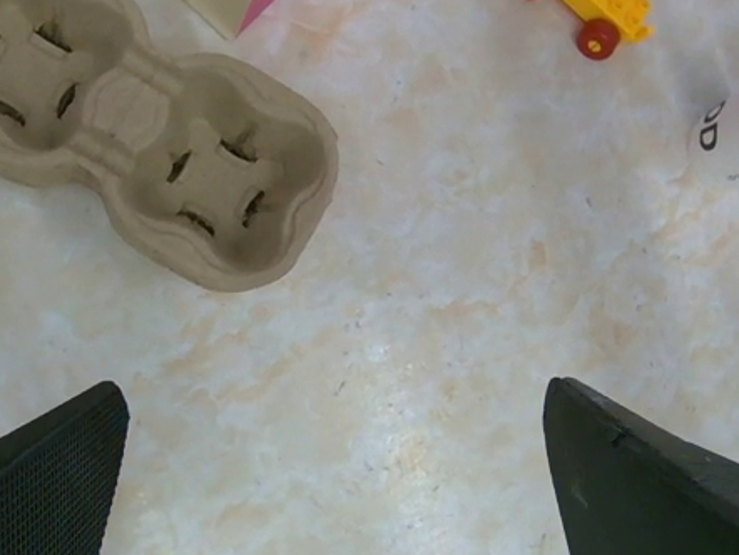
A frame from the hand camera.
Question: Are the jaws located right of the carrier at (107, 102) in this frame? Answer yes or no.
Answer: yes

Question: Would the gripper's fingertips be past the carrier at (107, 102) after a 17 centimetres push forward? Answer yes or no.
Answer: no

